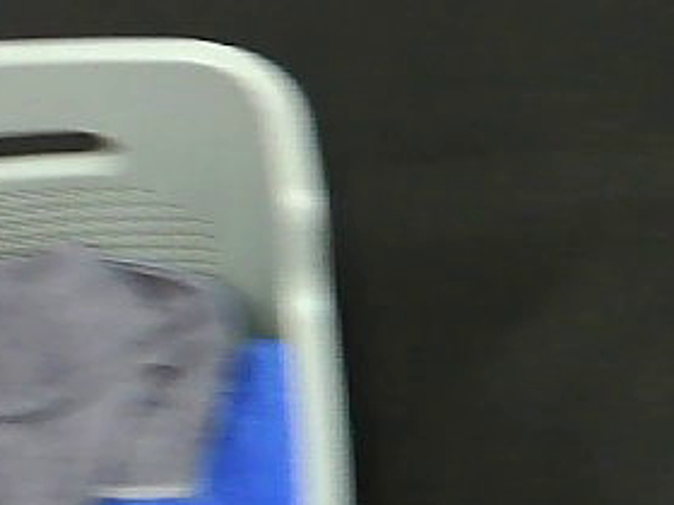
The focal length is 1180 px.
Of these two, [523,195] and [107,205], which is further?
[523,195]

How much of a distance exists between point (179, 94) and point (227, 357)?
12.4 centimetres

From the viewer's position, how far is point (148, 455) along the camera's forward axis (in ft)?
1.561

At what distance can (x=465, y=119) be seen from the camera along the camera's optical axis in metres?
0.642

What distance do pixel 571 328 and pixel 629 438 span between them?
6.1 cm

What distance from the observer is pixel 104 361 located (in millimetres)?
495

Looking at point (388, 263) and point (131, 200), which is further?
point (388, 263)

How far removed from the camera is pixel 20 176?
1.561ft

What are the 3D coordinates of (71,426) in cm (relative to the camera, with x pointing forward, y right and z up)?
(47.9, -10.9, -7.1)

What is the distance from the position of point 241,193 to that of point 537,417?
0.180 meters

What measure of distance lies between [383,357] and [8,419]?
178 mm

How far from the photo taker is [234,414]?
19.54 inches

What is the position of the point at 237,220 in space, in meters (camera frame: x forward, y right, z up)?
(0.487, -0.041, 0.013)

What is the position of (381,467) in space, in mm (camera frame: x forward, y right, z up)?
(533, 20, -97)

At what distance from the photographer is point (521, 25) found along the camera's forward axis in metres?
0.677

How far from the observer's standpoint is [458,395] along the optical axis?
0.551m

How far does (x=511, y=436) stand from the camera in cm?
53.9

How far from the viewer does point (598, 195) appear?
609 mm

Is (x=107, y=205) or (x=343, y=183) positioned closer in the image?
(x=107, y=205)

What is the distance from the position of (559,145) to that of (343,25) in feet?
0.480

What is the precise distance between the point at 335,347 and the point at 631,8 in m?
0.268
